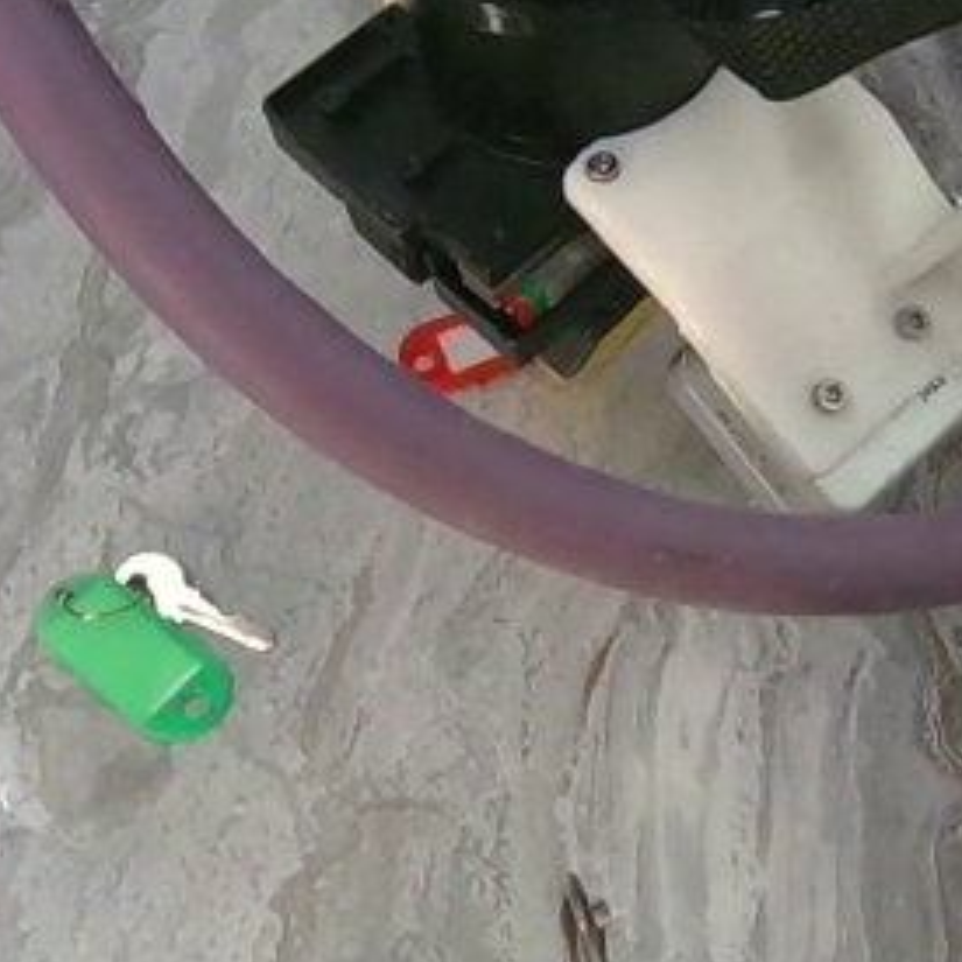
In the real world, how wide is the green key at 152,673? about 2.1 cm
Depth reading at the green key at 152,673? about 29.4 cm
